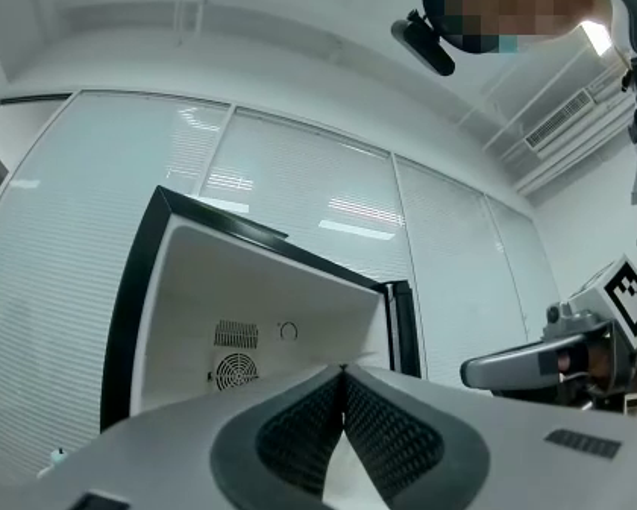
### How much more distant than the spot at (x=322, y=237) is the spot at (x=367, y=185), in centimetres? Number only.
23

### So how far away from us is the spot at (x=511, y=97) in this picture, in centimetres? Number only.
169

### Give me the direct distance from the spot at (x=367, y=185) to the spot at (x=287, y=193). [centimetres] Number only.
49

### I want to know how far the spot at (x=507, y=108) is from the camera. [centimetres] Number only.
182

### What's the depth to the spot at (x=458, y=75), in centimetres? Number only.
166

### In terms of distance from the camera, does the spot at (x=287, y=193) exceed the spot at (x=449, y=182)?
No.

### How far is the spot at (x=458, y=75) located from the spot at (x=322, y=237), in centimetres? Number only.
223

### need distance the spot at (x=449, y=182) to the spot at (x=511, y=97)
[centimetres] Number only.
151

